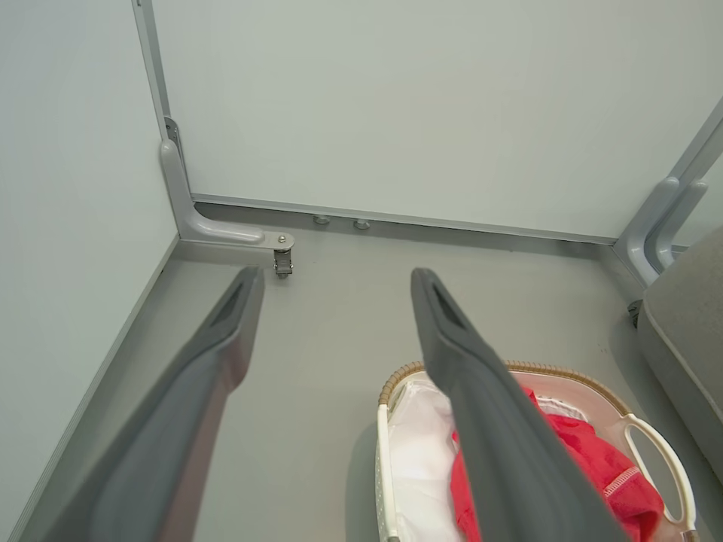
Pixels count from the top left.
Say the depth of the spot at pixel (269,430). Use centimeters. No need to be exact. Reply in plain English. The depth at the spot at pixel (269,430) is 50 centimeters.
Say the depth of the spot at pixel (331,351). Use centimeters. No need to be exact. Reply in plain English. The depth at the spot at pixel (331,351) is 61 centimeters.
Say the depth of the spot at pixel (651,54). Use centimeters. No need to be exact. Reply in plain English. The depth at the spot at pixel (651,54) is 58 centimeters.
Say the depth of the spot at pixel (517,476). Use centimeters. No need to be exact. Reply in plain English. The depth at the spot at pixel (517,476) is 6 centimeters.
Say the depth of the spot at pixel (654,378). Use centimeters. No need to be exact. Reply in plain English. The depth at the spot at pixel (654,378) is 67 centimeters.
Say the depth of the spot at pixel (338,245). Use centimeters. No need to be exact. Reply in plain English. The depth at the spot at pixel (338,245) is 80 centimeters.
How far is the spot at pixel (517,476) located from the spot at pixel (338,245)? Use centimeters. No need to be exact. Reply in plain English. The estimated distance from the spot at pixel (338,245) to the spot at pixel (517,476) is 75 centimeters.
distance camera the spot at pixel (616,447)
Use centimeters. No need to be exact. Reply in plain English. The spot at pixel (616,447) appears at a camera distance of 44 centimeters.
